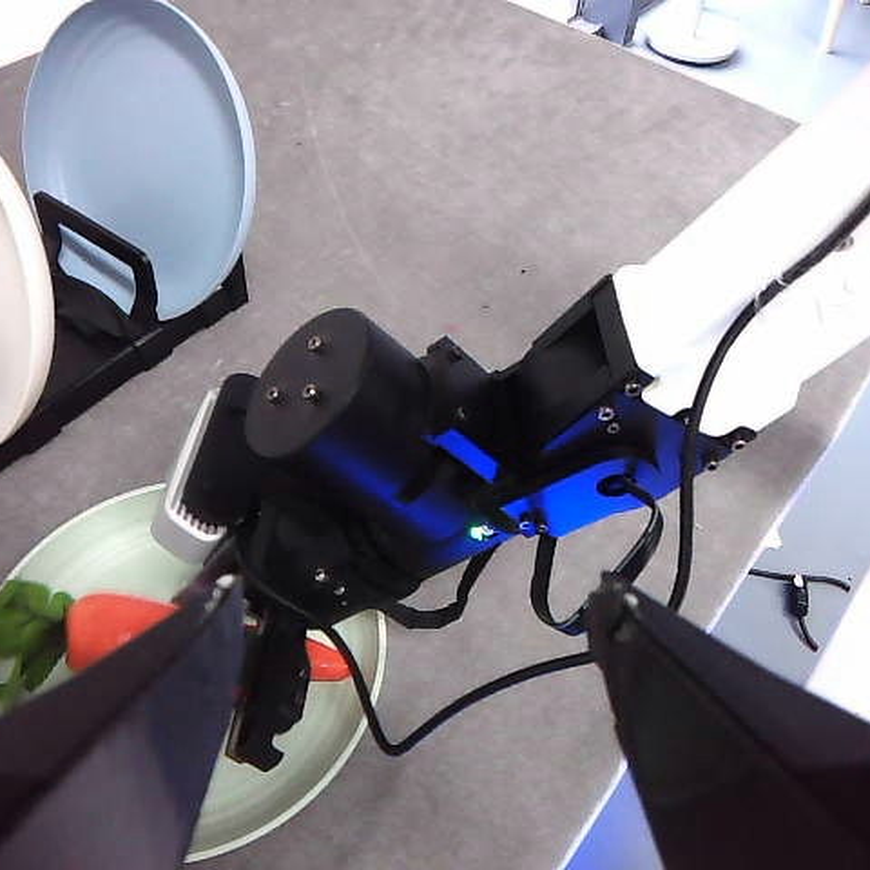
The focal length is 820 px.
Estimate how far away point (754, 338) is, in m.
0.256
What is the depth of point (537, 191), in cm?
72.3
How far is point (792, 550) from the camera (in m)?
1.460
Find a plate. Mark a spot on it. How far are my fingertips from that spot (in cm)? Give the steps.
Where the fingertips would meet: pixel (419, 602), depth ≈ 13.3 cm
Plate: pixel (138, 135), depth ≈ 55.0 cm
Forward = object depth − fingertip depth = 55.0 − 13.3 = 41.7 cm
Right of the fingertips ≈ -18.7 cm
Down from the fingertips ≈ -22.7 cm
Total distance = √(forward² + right² + down²) = √(41.7² + (-18.7)² + (-22.7)²) = 51.0 cm
